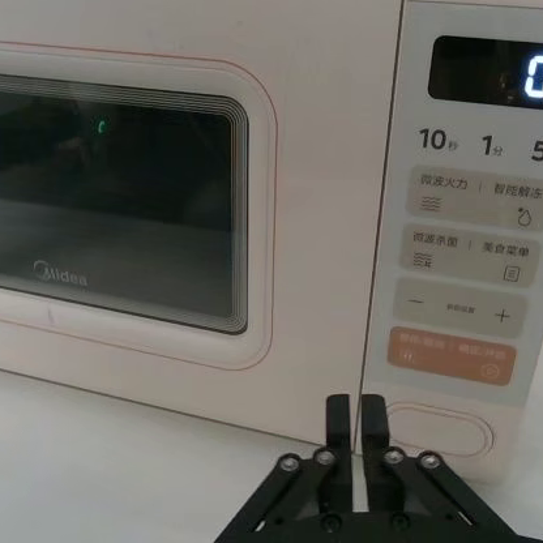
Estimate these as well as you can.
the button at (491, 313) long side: 5.8 cm
